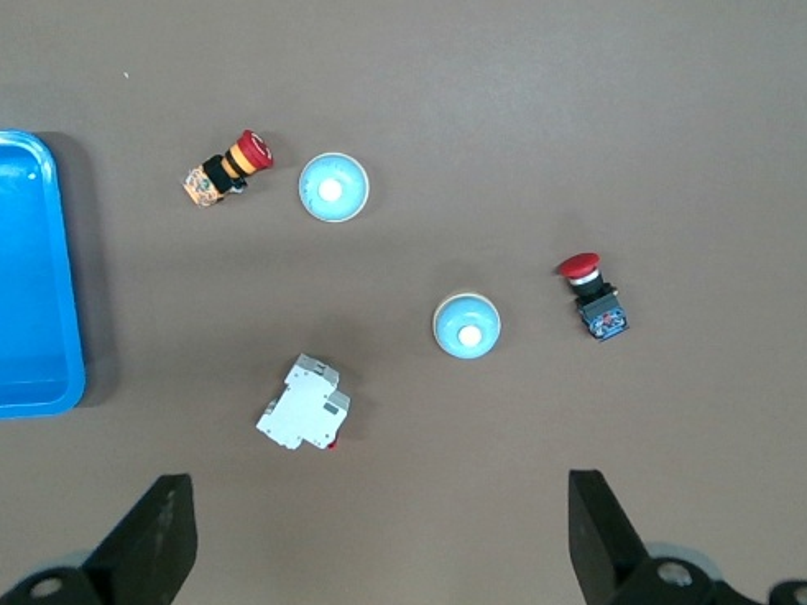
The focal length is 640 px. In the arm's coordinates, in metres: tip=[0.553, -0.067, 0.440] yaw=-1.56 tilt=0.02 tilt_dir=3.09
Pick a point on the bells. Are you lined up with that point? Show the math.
Bells: at (334, 188)
Going straight down, the gripper lands at: (407, 252)
Offset right in the image ≈ -0.062 m
Offset up in the image ≈ 0.064 m
Image right, in the arm's axes = (cos(yaw), sin(yaw)) = (cos(-1.56), sin(-1.56)) = (0.011, -1.000)
Image up, in the arm's axes = (-sin(yaw), cos(yaw)) = (1.000, 0.011)
Move = offset right × image right + offset up × image up = -0.062 × (0.011, -1.000) + 0.064 × (1.000, 0.011) = (0.063, 0.063) m
New position = tip + move = (0.553, -0.067) + (0.063, 0.063) = (0.616, -0.004) m
Length of the move = √(0.063² + 0.063²) = 0.089 m
Lined up (within 0.02 m)? 0.089 ≥ 0.02, so no
